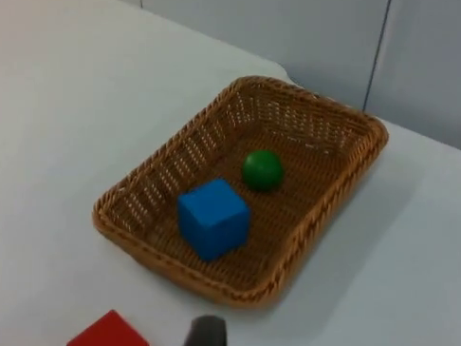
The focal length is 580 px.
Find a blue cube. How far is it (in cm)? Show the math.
Pixel: (212, 212)
Edge pixels: (198, 188), (229, 250)
Size in pixels = sqrt((229 - 198)^2 + (250 - 188)^2) = 69 px
Actual size: about 6.8 cm
Depth = focal length * actual size / size in pixels = 580 * 6.8 / 69 = 57.2 cm
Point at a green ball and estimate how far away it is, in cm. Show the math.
Pixel: (262, 169)
Edge pixels: (242, 170), (283, 170)
Size in pixels = 283 - 242 = 41 px
Actual size: about 4.3 cm
Depth = focal length * actual size / size in pixels = 580 * 4.3 / 41 = 60.8 cm
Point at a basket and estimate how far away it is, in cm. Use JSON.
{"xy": [326, 143], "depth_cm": 67.0}
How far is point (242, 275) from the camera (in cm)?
55.2
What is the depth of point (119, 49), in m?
0.858
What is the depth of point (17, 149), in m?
0.699
